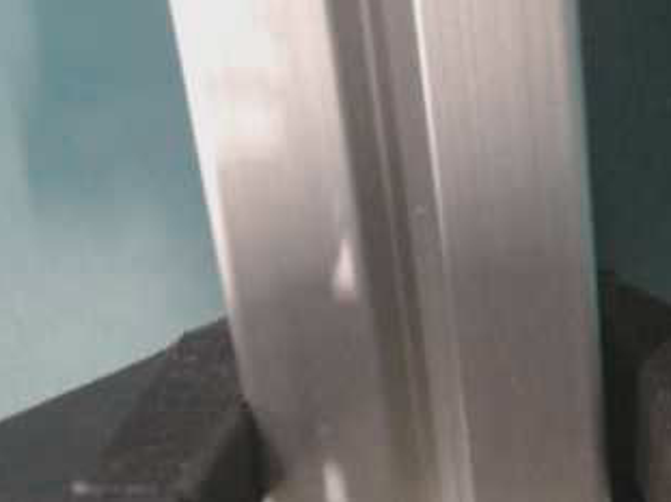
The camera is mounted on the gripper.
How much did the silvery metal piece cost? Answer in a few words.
Can't tell from the photo.

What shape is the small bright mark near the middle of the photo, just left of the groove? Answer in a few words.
Roughly triangular.

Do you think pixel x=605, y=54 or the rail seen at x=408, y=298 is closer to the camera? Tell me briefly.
Looks like the rail seen at x=408, y=298.

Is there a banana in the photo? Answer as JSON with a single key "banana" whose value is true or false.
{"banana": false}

